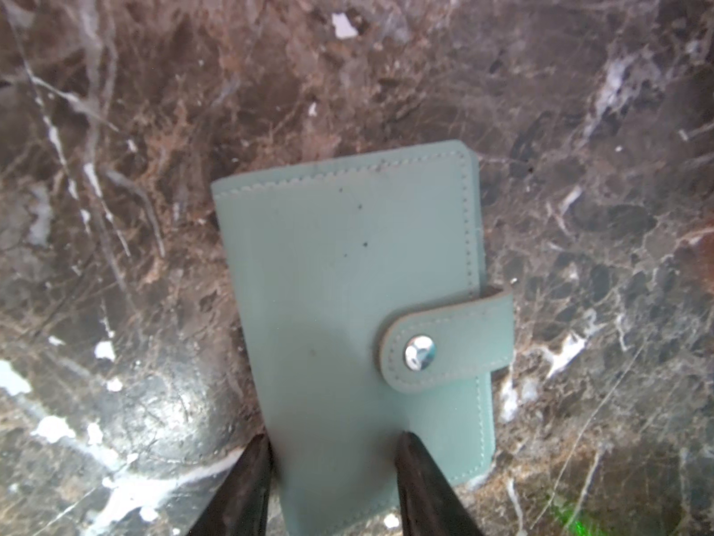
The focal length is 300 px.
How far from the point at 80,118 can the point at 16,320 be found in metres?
0.056

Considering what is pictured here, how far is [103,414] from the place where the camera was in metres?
0.085

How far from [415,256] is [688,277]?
0.427 ft

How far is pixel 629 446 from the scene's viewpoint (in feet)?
0.453

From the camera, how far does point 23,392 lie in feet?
0.259

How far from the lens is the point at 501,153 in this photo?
10.9 centimetres

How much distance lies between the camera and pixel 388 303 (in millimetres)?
83

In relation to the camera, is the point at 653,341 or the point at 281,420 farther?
the point at 653,341

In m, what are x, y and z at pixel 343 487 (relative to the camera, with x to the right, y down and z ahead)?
(-0.004, 0.061, 0.087)

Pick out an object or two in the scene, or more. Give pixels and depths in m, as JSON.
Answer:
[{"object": "closed card holder", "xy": [352, 298], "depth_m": 0.080}, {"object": "table", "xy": [93, 233], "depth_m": 0.080}]

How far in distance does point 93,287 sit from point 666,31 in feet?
0.679

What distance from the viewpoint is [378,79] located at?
0.314 feet

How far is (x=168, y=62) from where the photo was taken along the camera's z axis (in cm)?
8.1

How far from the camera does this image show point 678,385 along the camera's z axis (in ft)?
0.461

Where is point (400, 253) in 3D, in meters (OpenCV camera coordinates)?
(0.011, -0.003, 0.082)

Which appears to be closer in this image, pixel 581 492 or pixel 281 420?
pixel 281 420

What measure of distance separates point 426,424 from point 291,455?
0.134ft
